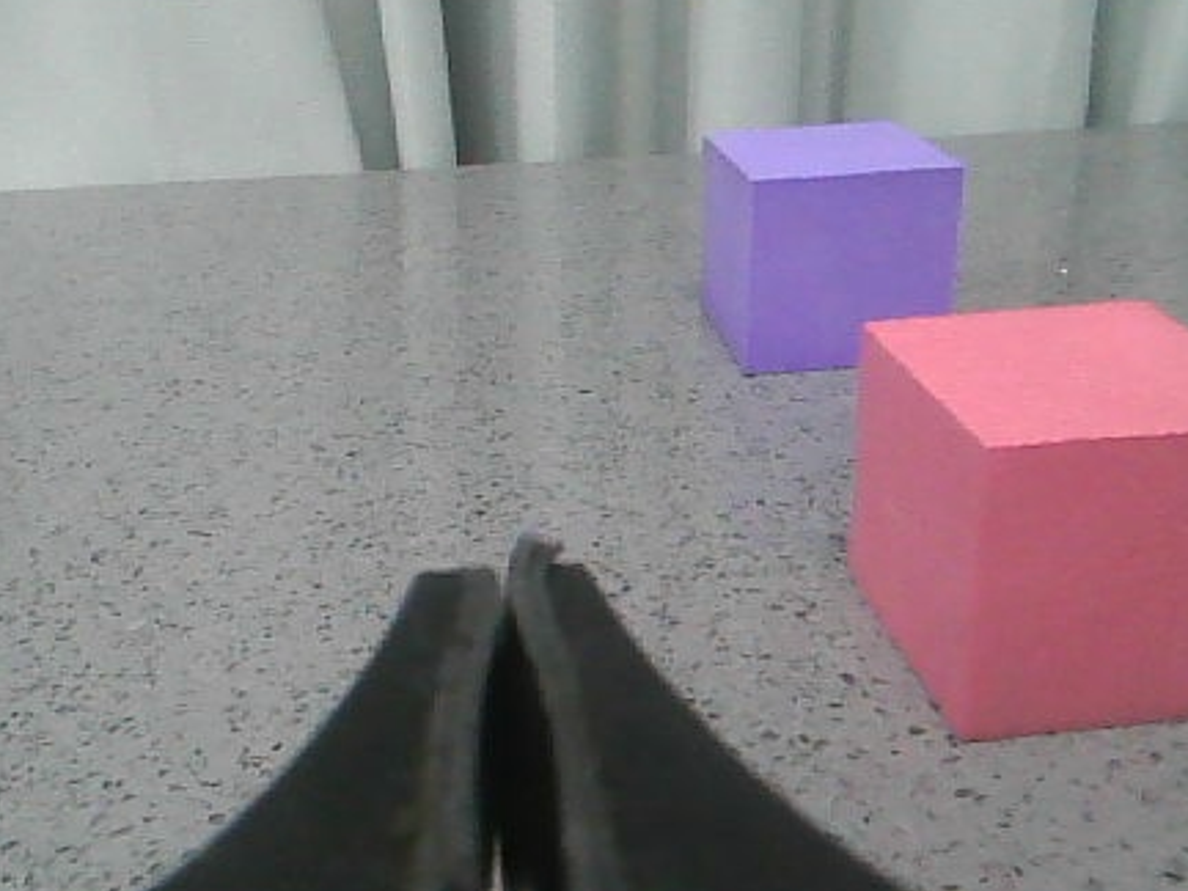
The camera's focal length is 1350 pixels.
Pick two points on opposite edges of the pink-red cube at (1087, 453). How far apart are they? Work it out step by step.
True span ≈ 8.1 cm
Edge pixels: (1076, 305), (1108, 725)
Span in pixels = sqrt((1108 - 1076)^2 + (725 - 305)^2) = 421 px
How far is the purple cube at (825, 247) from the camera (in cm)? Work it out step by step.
True span ≈ 7.7 cm
Edge pixels: (705, 247), (958, 247)
Span in pixels = 958 - 705 = 253 px
Depth = focal length * true span / span in pixels = 1350 * 7.7 / 253 = 41.1 cm
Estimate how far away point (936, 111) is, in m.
0.669
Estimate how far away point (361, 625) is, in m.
0.285
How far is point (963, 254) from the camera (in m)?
0.494
